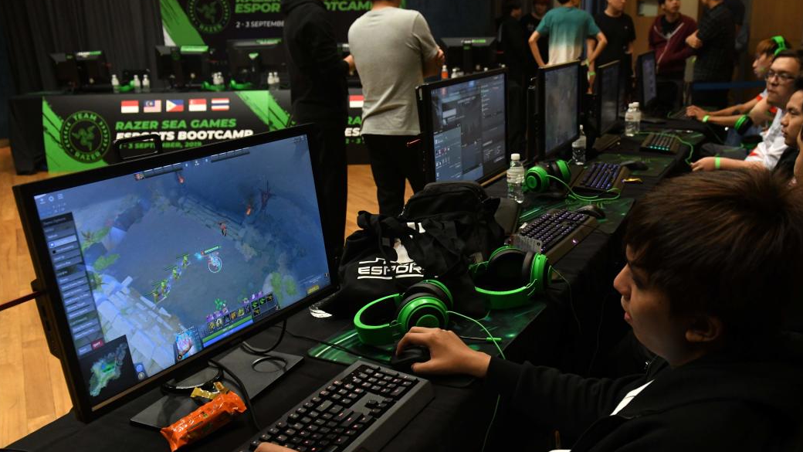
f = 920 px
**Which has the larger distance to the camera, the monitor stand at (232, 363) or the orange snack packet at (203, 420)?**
monitor stand

